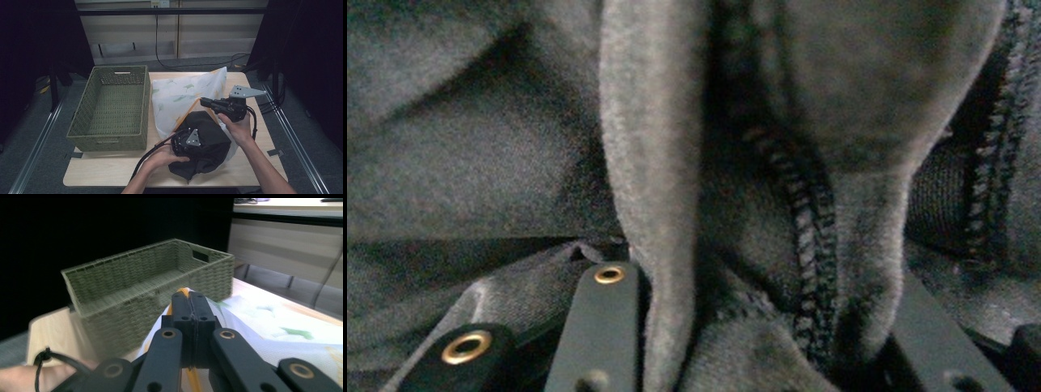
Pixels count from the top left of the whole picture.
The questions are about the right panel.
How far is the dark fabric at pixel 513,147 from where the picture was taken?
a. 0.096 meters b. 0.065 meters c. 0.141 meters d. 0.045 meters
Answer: a
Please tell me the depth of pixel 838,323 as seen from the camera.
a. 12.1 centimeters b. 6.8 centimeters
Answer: b
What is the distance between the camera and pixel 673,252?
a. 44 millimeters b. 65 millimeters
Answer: b
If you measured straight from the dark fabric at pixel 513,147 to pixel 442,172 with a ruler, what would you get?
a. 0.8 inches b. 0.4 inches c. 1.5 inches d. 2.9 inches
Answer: a
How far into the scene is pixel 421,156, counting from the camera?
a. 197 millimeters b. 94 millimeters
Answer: b
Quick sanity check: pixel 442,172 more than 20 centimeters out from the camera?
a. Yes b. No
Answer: b
